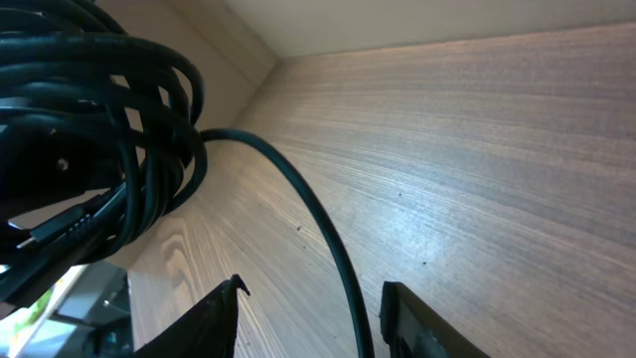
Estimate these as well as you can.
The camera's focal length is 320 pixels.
| the spot at pixel column 507, row 180 distance to camera | 12.9 inches |
| d_depth(the spot at pixel column 210, row 17, the spot at pixel column 301, row 306) | 18.0 inches |
| closest between the spot at pixel column 93, row 313 and the spot at pixel column 217, row 201 | The spot at pixel column 217, row 201 |
| the spot at pixel column 439, row 82 distance from lens | 18.6 inches |
